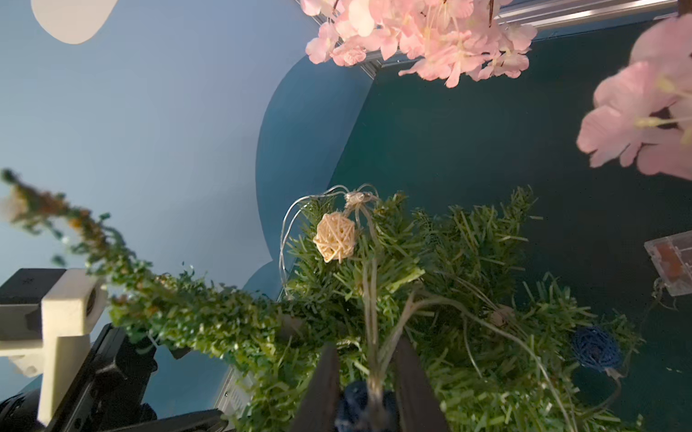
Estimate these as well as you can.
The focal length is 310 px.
the spot at (391, 142) z distance from camera (cm) = 67.3
the spot at (686, 367) observed depth (cm) = 28.2
Euclidean distance the spot at (368, 401) to the spot at (391, 142) (cm) = 63.1
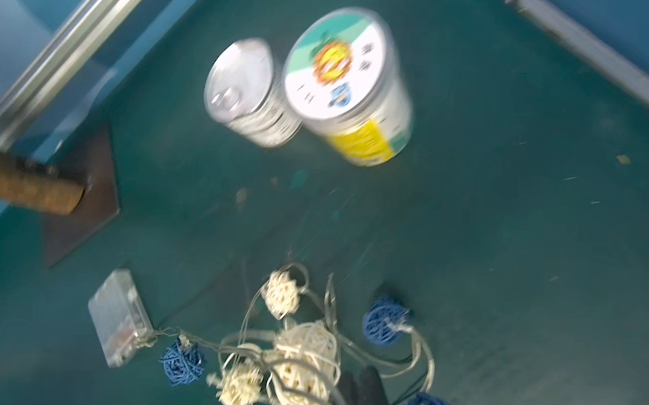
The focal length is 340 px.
the spot at (248, 374) z distance from camera (cm) = 30.4
the spot at (364, 236) observed depth (cm) = 29.1
Euclidean distance the spot at (364, 236) to the spot at (642, 54) (cm) = 23.9
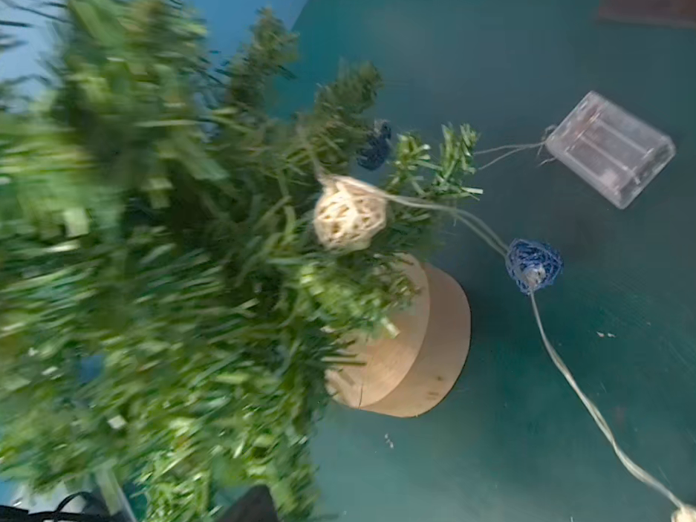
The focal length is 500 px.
the spot at (660, 249) z distance from camera (cm) = 26.9
the spot at (264, 283) observed depth (cm) = 22.1
Euclidean distance the spot at (523, 168) to the spot at (126, 509) (cm) = 51.7
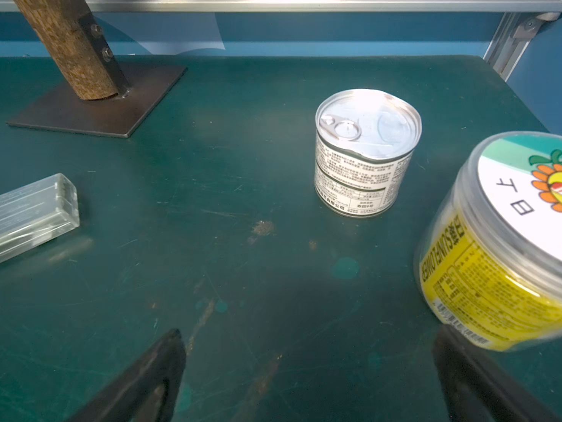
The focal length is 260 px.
the spot at (363, 210) z distance from camera (cm) = 19.8
the spot at (328, 388) observed depth (cm) = 14.6
Euclidean distance the spot at (498, 121) to the spot at (178, 408) (cm) = 39.4
